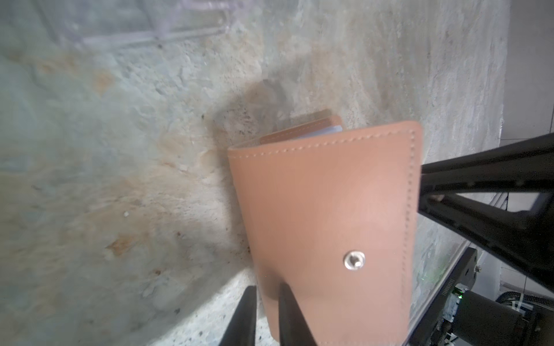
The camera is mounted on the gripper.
Prompt: What lateral correction lines the TCP up with the tan card holder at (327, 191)?
Response: Right by 1.1 inches.

Prompt: What distance along the pointing axis separates the jaws from the tan card holder?
Response: 0.4 inches.

Prompt: What is the vertical displacement of the tan card holder from the gripper axis in the gripper's own frame?
Response: Up by 1.9 inches.

